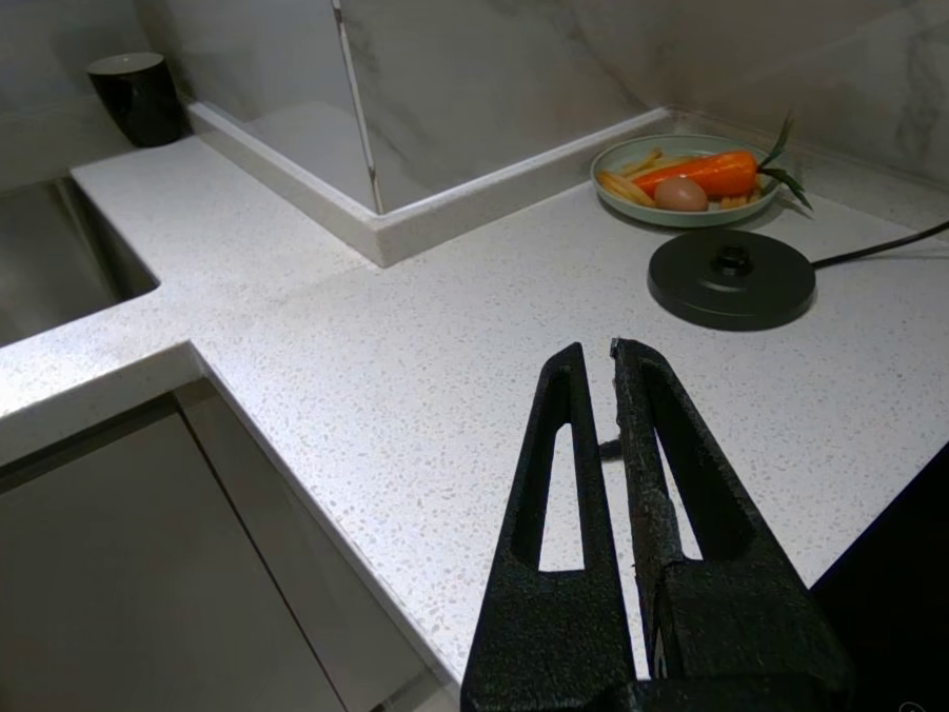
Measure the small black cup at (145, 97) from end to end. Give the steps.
True size ≈ 8.1 cm
Edge pixels: (109, 110), (174, 87)
Size in the image = √((174 - 109)² + (110 - 87)²) = 69 px
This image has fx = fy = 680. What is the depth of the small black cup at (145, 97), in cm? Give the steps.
Depth = focal length · true size / size in the image = 680 · 8.1 / 69 = 79.8 cm
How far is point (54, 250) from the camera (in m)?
0.830
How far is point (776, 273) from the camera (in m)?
0.547
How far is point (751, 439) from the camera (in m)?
0.435
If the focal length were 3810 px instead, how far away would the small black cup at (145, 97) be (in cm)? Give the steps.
Depth = focal length · true size / size in the image = 3810 · 8.1 / 69 = 447.3 cm
